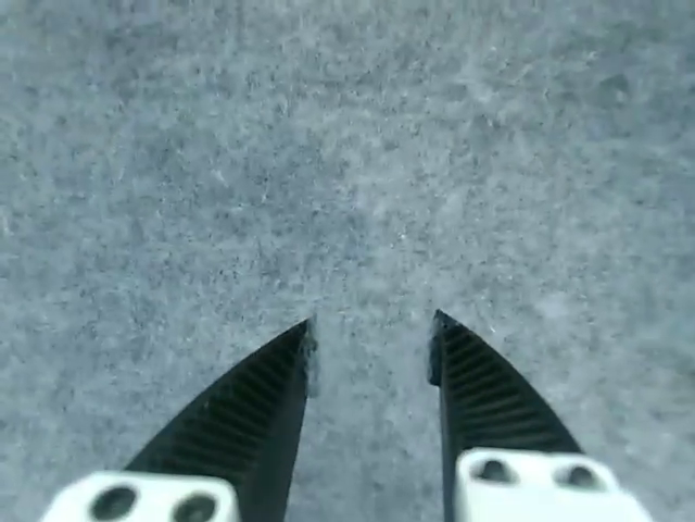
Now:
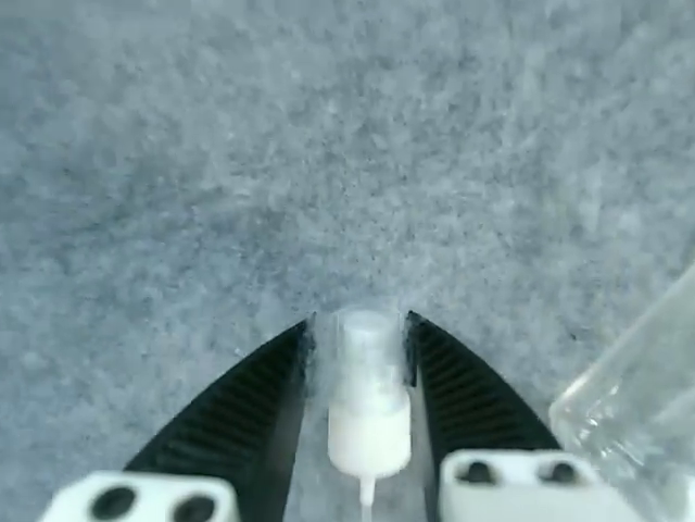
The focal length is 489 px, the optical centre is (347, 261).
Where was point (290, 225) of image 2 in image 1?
[507, 140]
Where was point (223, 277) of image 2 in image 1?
[423, 166]
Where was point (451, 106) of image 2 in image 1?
[694, 86]
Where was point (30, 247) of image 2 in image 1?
[267, 82]
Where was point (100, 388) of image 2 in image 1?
[259, 230]
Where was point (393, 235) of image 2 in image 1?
[596, 179]
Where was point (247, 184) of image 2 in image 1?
[487, 91]
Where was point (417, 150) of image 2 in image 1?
[650, 112]
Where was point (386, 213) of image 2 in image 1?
[598, 158]
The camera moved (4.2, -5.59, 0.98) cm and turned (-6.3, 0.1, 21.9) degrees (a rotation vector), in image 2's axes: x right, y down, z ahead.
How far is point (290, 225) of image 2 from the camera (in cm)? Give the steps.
In image 1: (507, 140)
Lens distortion: small
Without the rotation = (507, 140) rotated by (6.3, -0.1, -21.9) degrees = (443, 29)
Disparity in y = 29 − 225 = -196 px
Pixels from centre = 29 − 261 = -232 px
Depth = (focal length × move down − pixels from centre × move ahead) / disparity = (489 × (-5.59) − (-232) × 0.98) / (-196) = (-2733.51 − (-227.36)) / (-196) = -2506.15 / (-196) = 12.8 cm
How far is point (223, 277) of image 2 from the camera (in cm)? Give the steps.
In image 1: (423, 166)
Lens distortion: small
Without the rotation = (423, 166) rotated by (6.3, -0.1, -21.9) degrees = (372, 88)
Disparity in y = 88 − 277 = -189 px
Pixels from centre = 88 − 261 = -173 px
Depth = (focal length × move down − pixels from centre × move ahead) / disparity = (489 × (-5.59) − (-173) × 0.98) / (-189) = (-2733.51 − (-169.54)) / (-189) = -2563.97 / (-189) = 13.6 cm
